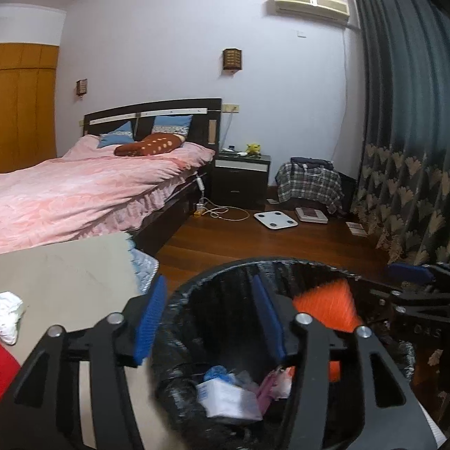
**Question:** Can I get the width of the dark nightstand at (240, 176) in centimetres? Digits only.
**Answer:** 51.0

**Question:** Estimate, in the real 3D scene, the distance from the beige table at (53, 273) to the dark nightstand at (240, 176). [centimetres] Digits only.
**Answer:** 169.6

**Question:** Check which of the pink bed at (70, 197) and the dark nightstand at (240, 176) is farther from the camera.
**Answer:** dark nightstand

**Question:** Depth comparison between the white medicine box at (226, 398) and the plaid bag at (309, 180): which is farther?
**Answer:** plaid bag

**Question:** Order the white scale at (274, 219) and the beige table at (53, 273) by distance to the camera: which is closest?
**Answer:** beige table

